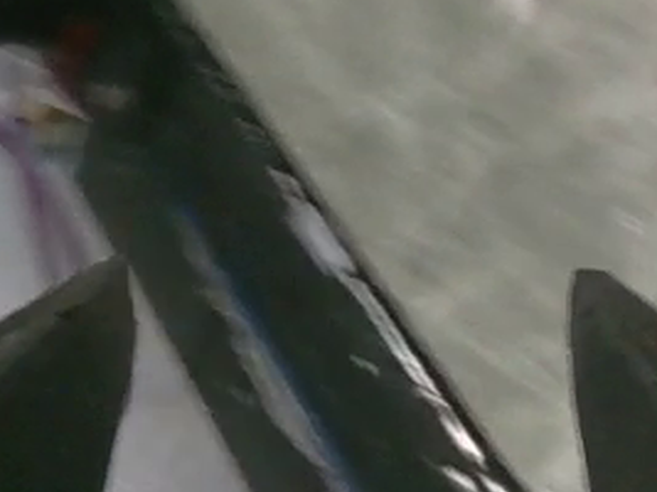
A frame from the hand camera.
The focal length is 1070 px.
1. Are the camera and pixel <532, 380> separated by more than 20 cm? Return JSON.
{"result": true}
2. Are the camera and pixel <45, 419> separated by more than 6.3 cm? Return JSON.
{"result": true}
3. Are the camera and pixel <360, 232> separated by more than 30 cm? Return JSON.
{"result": true}
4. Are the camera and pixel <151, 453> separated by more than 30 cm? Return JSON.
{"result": true}
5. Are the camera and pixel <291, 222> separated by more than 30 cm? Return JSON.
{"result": true}
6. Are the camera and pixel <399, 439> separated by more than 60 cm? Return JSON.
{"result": false}
